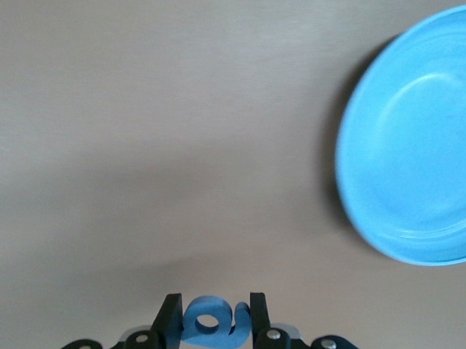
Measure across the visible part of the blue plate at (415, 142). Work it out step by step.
Physical span ≈ 18.3 cm
Edges: (414, 26), (414, 263)
Span in pixels = 263 - 26 = 237 px
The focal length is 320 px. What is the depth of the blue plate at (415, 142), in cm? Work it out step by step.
Depth = focal length × physical span / span in pixels = 320 × 18.3 / 237 = 24.7 cm
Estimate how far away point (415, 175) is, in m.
0.264
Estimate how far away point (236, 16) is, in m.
0.221
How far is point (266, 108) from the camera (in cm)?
24.0
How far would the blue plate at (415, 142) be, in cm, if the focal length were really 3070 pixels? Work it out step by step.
Depth = focal length × physical span / span in pixels = 3070 × 18.3 / 237 = 237.1 cm
